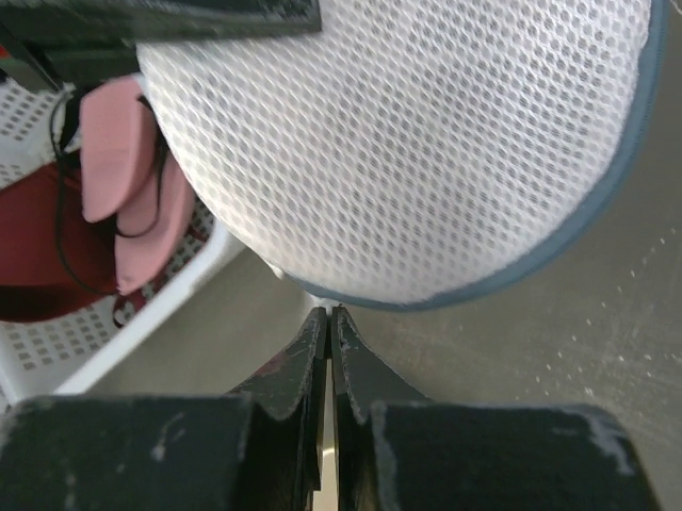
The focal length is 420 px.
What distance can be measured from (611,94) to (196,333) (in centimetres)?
38.1

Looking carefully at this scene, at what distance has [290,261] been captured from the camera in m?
0.136

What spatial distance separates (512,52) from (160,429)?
0.426 feet

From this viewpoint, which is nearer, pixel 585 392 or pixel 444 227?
pixel 444 227

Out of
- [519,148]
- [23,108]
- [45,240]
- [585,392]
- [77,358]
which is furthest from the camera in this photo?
[23,108]

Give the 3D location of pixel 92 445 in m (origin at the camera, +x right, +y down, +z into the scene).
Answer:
(-0.019, 0.014, 0.031)

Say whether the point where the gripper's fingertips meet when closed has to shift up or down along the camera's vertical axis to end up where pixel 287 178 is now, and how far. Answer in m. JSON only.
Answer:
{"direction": "up", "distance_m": 0.046}

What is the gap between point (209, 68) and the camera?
0.411ft

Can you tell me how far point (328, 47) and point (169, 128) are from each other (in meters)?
0.054

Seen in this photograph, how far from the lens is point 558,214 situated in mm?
119

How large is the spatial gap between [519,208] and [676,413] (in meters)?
0.257

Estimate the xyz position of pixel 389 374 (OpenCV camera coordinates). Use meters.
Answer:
(0.010, 0.024, 0.088)

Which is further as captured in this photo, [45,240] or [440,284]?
[45,240]

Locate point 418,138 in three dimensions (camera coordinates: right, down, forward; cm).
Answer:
(2.3, -3.6, 12.4)

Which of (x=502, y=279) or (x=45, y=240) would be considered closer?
(x=502, y=279)

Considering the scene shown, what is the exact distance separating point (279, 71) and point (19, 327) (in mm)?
379

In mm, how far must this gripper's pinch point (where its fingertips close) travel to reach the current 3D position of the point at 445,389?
211

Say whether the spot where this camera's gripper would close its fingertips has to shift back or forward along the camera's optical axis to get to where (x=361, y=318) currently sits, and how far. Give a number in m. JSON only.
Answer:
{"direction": "forward", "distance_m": 0.200}

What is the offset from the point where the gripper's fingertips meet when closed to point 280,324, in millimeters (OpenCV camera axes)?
(-50, 38, 226)

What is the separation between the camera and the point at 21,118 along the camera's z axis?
0.456m

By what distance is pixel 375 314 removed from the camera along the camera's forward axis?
13.59 inches

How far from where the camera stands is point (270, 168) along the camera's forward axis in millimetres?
132

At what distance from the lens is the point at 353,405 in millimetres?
67

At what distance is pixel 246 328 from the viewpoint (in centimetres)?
38.7

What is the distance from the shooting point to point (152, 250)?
1.131ft

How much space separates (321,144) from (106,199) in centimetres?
30.4

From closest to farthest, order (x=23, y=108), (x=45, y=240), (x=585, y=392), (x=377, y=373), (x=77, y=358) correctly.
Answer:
(x=377, y=373), (x=585, y=392), (x=45, y=240), (x=77, y=358), (x=23, y=108)
